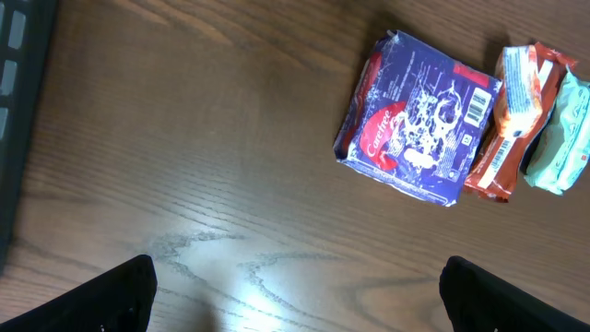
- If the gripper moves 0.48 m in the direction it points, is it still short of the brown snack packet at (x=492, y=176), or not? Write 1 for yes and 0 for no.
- 0
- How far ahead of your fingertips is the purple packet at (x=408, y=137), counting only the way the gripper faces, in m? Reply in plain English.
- The approach-axis offset between the TCP and the purple packet at (x=408, y=137) is 0.17 m.
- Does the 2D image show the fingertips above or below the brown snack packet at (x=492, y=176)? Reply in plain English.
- The fingertips appear below the brown snack packet at (x=492, y=176) in the 2D image.
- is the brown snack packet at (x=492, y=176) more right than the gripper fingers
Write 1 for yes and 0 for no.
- 1
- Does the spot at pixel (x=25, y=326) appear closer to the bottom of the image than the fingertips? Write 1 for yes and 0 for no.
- 1.
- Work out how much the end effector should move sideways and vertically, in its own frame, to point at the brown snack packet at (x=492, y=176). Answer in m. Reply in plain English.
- The sideways and vertical offset from the gripper's axis to the brown snack packet at (x=492, y=176) is 0.20 m to the right and 0.07 m down.
